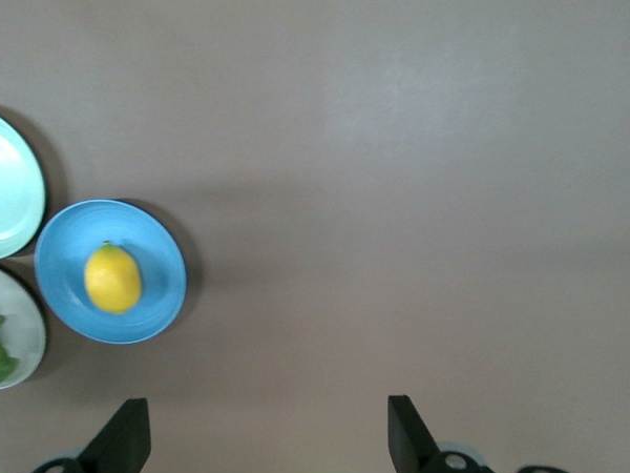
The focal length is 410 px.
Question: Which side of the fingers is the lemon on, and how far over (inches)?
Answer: 8.2 inches to the left

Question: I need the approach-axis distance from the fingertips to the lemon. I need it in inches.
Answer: 12.9 inches

